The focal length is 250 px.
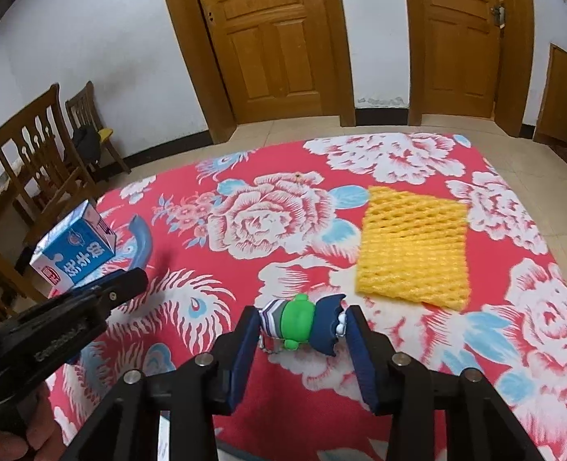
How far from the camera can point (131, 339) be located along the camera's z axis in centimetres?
16.2

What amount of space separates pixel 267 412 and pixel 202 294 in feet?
0.32

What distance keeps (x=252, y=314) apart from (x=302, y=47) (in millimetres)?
1735

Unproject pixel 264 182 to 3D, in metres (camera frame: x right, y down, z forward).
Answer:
(-0.020, -0.049, 0.257)

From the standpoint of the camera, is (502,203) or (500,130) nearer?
(502,203)

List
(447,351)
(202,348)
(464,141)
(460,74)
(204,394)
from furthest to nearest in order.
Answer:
(460,74) > (464,141) > (202,348) > (447,351) > (204,394)

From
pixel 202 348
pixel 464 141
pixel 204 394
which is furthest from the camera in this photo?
pixel 464 141

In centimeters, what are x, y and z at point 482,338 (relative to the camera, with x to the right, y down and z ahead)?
(12.0, 6.3, 10.6)

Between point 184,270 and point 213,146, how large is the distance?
1.68 m

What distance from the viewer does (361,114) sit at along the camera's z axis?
143.1cm

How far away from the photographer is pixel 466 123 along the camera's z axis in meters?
1.36

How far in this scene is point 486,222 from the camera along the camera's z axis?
0.16 metres

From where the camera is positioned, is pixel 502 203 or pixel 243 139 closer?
pixel 502 203

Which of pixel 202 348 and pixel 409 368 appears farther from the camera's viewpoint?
pixel 202 348

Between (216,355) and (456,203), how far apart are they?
0.17 meters

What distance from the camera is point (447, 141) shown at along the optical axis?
0.837 feet

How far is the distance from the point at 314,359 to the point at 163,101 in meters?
1.88

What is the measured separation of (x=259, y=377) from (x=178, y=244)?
146 mm

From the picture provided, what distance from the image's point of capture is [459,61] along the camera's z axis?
3.787 ft

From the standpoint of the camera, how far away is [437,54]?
45.67 inches

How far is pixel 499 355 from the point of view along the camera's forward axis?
9.4cm

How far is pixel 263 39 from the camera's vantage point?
1323 mm

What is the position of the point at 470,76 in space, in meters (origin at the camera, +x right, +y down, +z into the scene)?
(1.346, -1.191, 1.215)
